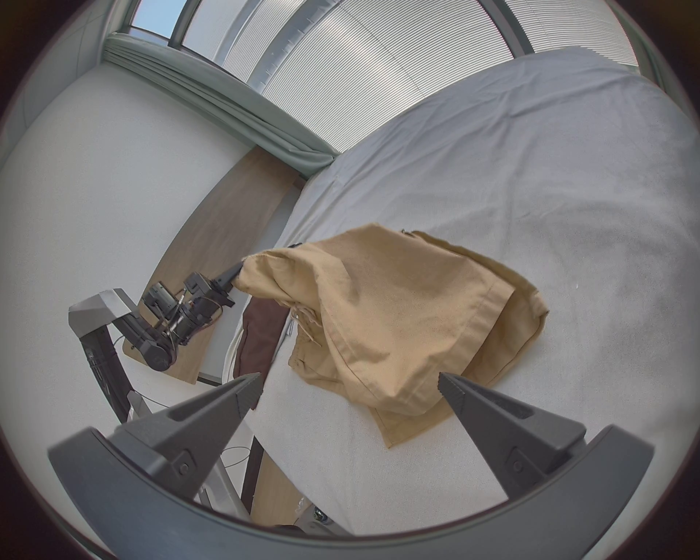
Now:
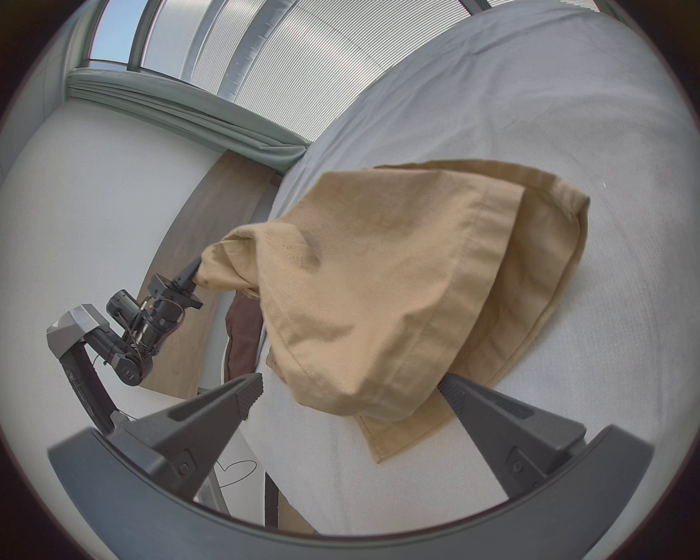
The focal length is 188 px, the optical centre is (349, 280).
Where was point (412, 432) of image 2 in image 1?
[416, 426]
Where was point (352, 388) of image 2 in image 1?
[393, 393]
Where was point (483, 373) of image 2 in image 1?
hidden
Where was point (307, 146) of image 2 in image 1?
[335, 156]
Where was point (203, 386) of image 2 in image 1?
[203, 371]
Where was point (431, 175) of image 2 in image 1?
[458, 260]
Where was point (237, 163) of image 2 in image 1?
[264, 160]
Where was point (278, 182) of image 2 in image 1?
[301, 185]
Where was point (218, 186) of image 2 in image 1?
[244, 180]
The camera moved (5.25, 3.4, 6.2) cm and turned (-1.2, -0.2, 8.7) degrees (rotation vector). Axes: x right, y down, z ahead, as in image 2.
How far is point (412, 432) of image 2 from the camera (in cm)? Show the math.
Same point in image 1: (416, 426)
Lens distortion: too large to triangulate
Depth ≈ 11.1 cm
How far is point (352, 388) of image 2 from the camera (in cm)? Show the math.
Same point in image 1: (393, 393)
Lens distortion: too large to triangulate
Depth ≈ 8.4 cm
